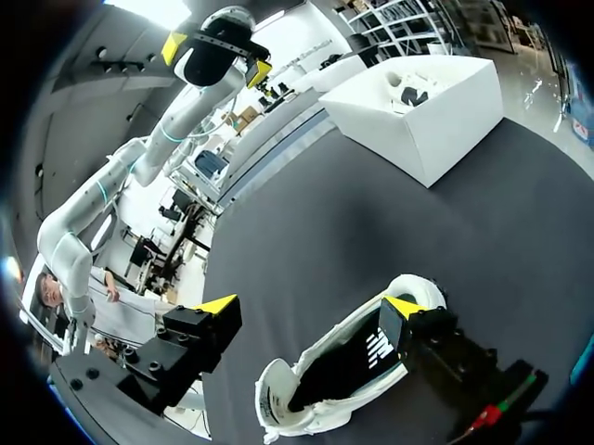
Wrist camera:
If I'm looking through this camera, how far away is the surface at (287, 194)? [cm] 56.0 cm
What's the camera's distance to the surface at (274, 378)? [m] 0.117 m
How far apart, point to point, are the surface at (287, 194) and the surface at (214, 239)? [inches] 16.3 in
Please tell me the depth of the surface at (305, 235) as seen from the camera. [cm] 40.6 cm
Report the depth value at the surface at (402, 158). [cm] 29.3 cm
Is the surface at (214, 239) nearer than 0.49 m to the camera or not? no
